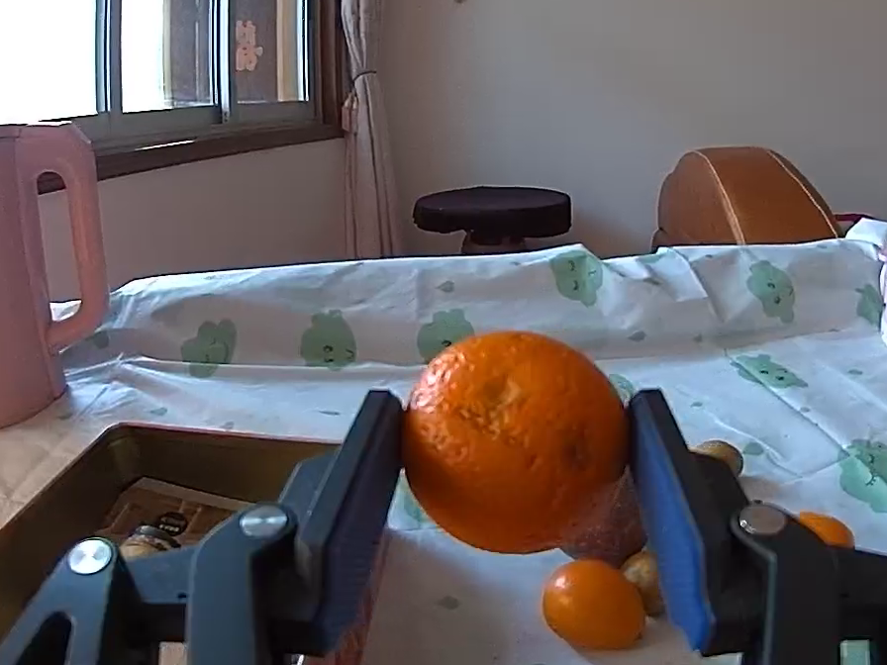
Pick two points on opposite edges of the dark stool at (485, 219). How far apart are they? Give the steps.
Actual size ≈ 56.4 cm
Endpoints: (415, 222), (570, 216)
Size in pixels = sqrt((570 - 415)^2 + (222 - 216)^2) = 155 px
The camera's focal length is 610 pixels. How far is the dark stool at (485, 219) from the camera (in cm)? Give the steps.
Depth = focal length * actual size / size in pixels = 610 * 56.4 / 155 = 222.0 cm
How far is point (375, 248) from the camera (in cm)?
240.6
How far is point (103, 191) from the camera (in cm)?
117.1
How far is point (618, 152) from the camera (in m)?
2.535
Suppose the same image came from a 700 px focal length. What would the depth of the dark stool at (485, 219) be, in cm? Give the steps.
Depth = focal length * actual size / size in pixels = 700 * 56.4 / 155 = 254.7 cm
